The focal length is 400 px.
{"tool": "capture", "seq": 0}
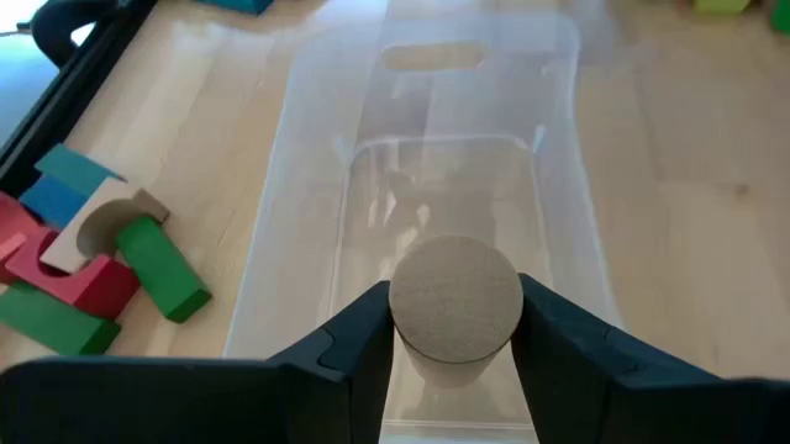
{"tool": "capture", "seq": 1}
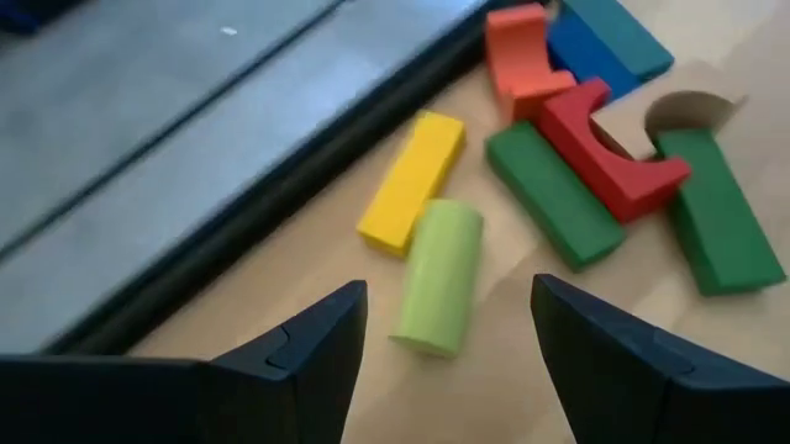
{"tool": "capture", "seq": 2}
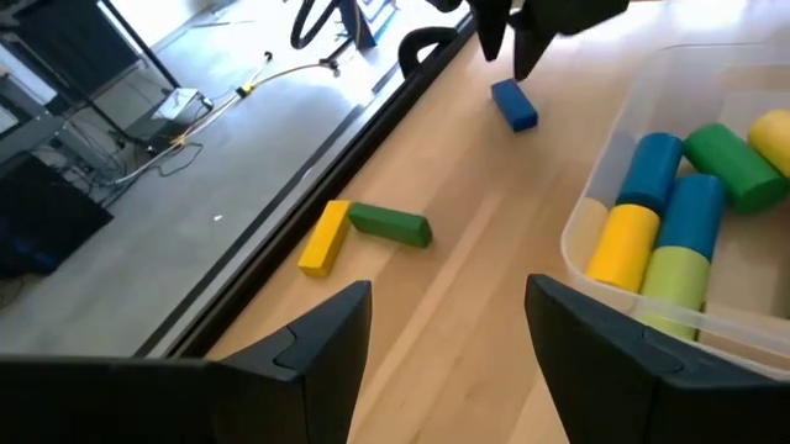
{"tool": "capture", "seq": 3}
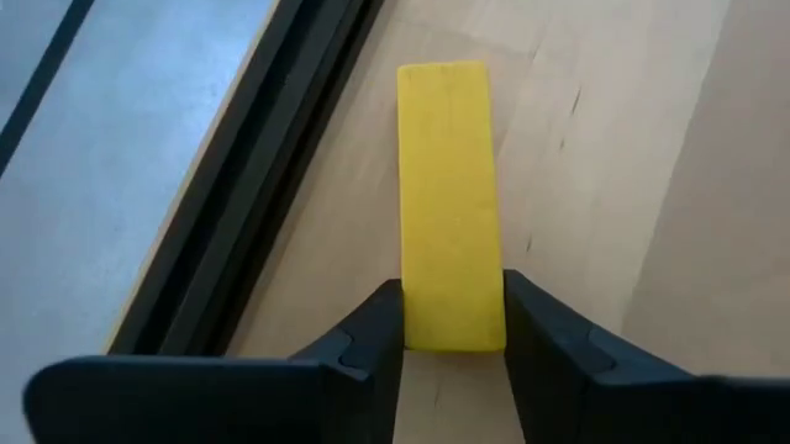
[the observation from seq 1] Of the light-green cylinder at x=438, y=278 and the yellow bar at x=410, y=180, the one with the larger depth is the yellow bar.
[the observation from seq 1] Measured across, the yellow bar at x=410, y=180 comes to 2.7 cm.
